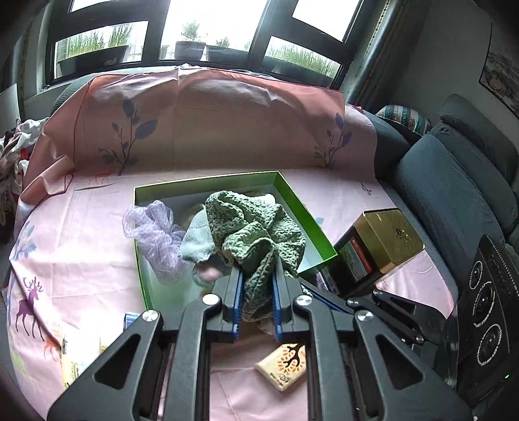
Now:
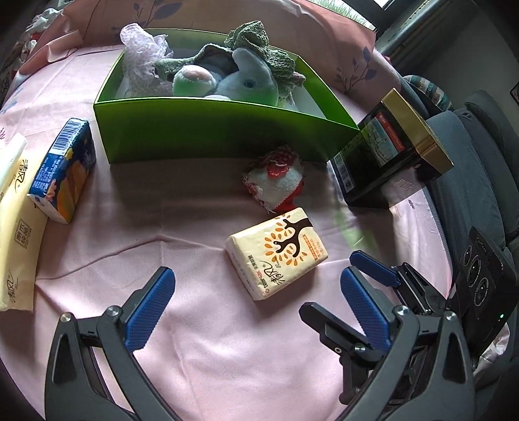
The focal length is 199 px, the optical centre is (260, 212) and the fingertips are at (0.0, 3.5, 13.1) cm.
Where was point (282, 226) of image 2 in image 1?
[287, 351]
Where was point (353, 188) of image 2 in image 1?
[338, 294]
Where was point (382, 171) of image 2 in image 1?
[357, 285]
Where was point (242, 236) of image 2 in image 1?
[264, 364]
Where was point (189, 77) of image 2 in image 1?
[205, 281]
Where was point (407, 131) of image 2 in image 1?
[373, 255]
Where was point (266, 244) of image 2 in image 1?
[279, 364]
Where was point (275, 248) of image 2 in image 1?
[284, 365]
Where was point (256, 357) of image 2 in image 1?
[284, 417]
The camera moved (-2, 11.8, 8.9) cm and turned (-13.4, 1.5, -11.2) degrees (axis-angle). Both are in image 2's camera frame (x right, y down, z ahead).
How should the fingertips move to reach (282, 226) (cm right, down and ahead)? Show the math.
In image 1: (287, 351)
Lens distortion: too large to triangulate
Estimated depth ≈ 15.6 cm
Right of the camera = (x - centre x) × depth / focal length = (282 - 260) × 15.6 / 199 = 1.7 cm
Down from the camera = (y - centre y) × depth / focal length = (226 - 212) × 15.6 / 199 = 1.1 cm
From the fingertips = (right, down, depth) - fingertips = (1.7, 1.1, 15.6) - (0.0, 3.5, 13.1) = (1.7, -2.4, 2.5) cm
Would the fingertips close on that exact spot? no
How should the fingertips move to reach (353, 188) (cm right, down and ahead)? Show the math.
In image 1: (338, 294)
Lens distortion: too large to triangulate
Estimated depth ≈ 23.6 cm
Right of the camera ≈ 12.0 cm
Down from the camera ≈ -3.0 cm
From the fingertips = (right, down, depth) - fingertips = (12.0, -3.0, 23.6) - (0.0, 3.5, 13.1) = (12.0, -6.5, 10.5) cm
Would the fingertips close on that exact spot? no
